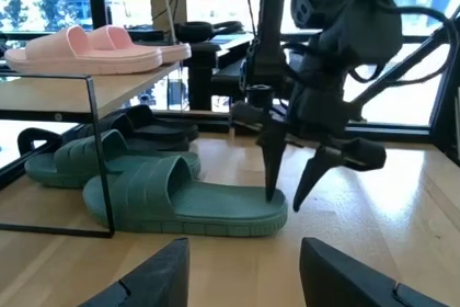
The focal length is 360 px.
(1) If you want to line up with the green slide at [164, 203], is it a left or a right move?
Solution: left
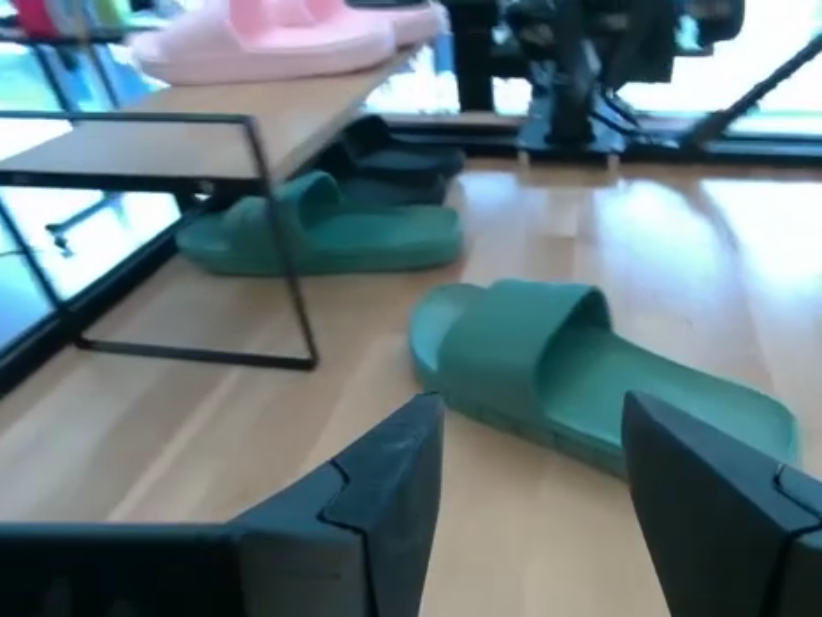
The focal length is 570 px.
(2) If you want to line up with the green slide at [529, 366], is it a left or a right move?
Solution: right
